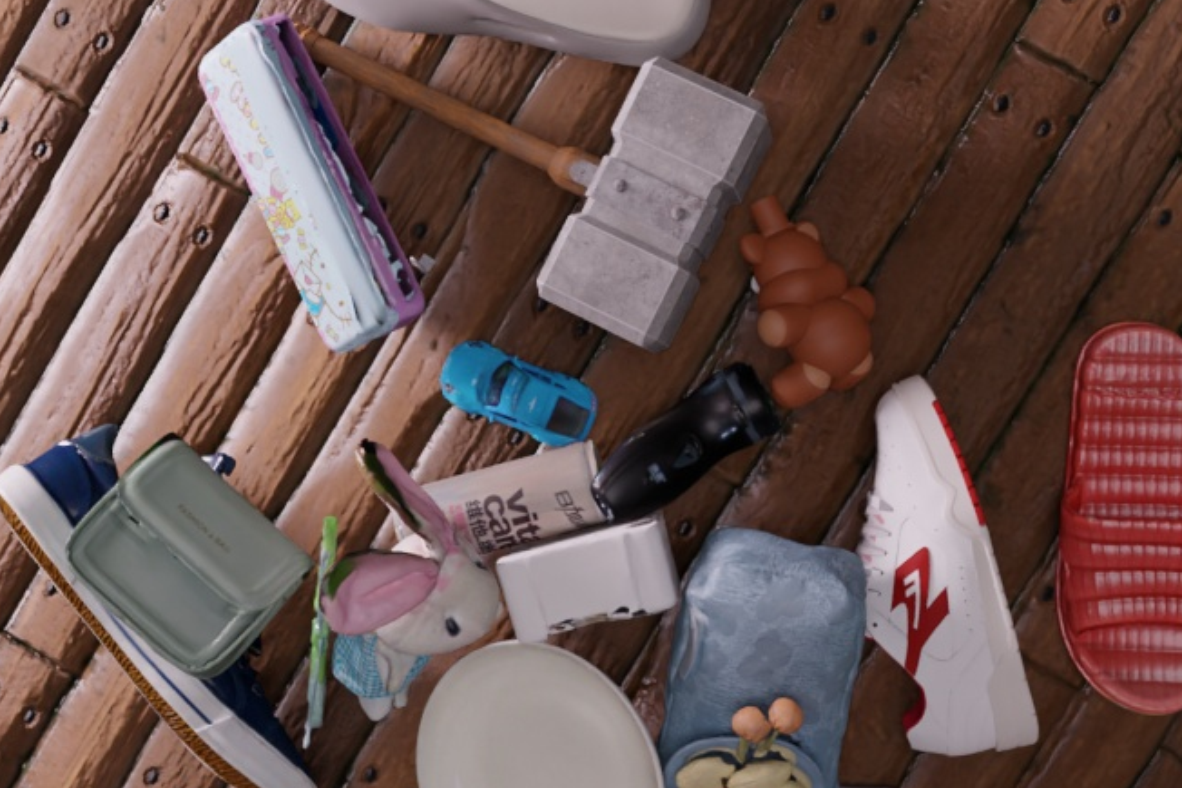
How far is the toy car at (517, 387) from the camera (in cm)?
107.9
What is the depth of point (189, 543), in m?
0.967
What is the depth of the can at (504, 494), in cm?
106.8
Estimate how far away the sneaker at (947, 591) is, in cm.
103.9
